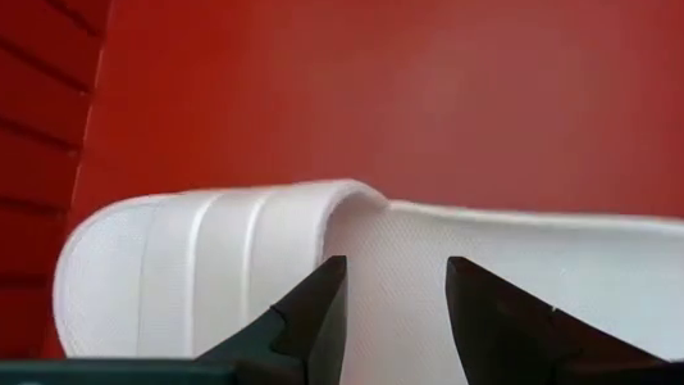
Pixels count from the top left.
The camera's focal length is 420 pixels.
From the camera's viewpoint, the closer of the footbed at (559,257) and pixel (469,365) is pixel (469,365).
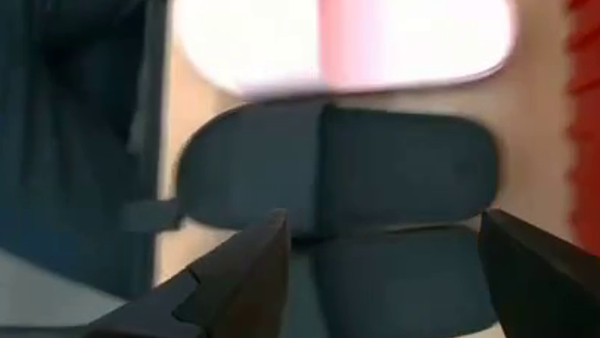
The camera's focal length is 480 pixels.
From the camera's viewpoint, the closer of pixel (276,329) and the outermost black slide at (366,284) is pixel (276,329).
